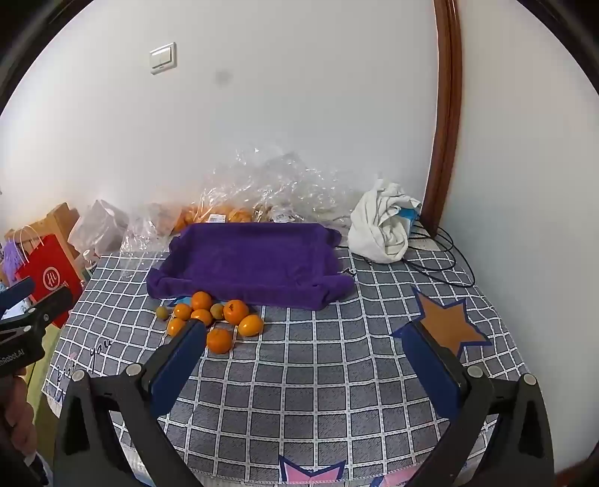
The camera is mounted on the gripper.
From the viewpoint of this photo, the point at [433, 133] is 0.543 meters away.
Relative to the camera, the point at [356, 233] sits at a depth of 0.494 meters.
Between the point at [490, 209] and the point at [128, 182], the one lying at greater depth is the point at [128, 182].
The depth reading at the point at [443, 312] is 0.361 meters.
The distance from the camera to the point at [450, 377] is 0.060 meters.
